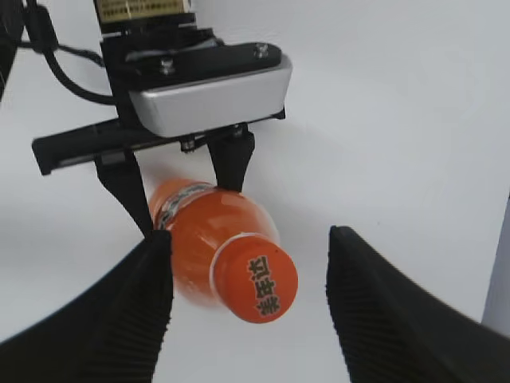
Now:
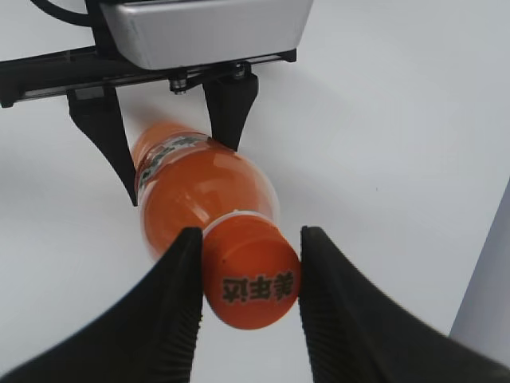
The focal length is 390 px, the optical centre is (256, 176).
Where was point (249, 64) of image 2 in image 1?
[246, 124]
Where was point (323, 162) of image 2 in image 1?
[322, 205]
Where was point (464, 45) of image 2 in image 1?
[439, 93]
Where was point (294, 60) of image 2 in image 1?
[283, 117]
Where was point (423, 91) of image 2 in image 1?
[406, 136]
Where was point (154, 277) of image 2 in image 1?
on the gripper
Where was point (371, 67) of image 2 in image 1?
[357, 118]
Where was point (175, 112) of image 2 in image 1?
[186, 169]
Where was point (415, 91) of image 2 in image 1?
[399, 136]
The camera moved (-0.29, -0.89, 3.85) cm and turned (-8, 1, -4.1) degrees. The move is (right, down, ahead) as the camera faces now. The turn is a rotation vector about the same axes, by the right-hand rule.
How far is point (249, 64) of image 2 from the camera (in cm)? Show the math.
In image 1: (246, 124)
Lens distortion: small
Corrected for the turn = (246, 124) rotated by (8, -1, 4.1) degrees = (245, 66)
Parallax in x = 245 - 249 = -4 px, too small to triangulate
Depth by eye ≈ 23.4 cm
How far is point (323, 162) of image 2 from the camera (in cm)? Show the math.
In image 1: (322, 205)
Lens distortion: small
Corrected for the turn = (322, 205) rotated by (8, -1, 4.1) degrees = (315, 155)
Parallax in x = 315 - 323 = -8 px, too small to triangulate
Depth by eye ≈ 39.4 cm
